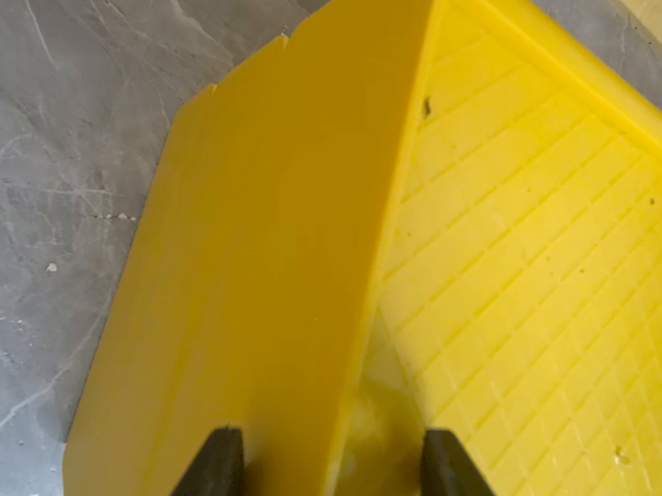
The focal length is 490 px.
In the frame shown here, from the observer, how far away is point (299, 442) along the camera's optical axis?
0.08 m

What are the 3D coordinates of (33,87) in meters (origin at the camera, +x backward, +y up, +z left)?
(-0.243, 0.079, 0.155)

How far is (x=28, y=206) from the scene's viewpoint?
9.76 inches

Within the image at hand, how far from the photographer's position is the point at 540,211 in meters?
0.12

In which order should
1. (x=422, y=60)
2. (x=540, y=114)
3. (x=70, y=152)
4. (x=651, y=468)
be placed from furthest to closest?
(x=70, y=152) > (x=651, y=468) > (x=540, y=114) > (x=422, y=60)

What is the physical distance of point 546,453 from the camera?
11.6 cm

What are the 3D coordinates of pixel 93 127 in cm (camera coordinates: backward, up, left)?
(-26.0, 6.3, 13.0)

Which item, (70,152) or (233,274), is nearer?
(233,274)

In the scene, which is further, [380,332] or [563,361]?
[563,361]

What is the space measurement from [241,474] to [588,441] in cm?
8.3

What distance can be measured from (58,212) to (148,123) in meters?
0.07

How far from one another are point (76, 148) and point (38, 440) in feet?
0.47

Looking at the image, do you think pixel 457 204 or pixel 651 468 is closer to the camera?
pixel 457 204

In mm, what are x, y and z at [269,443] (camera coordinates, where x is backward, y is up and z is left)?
(-90, -31, 11)

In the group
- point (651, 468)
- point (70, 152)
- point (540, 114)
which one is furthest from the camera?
point (70, 152)

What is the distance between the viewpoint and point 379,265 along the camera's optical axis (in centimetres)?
8.2

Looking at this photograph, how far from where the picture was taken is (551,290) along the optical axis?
11.8 centimetres

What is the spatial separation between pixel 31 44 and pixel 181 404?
210 mm

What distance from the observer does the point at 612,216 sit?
0.431 ft

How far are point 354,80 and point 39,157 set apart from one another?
0.21 metres

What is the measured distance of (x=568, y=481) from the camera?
0.12 meters

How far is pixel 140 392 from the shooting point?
0.17 metres

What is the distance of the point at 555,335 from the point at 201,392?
0.277ft
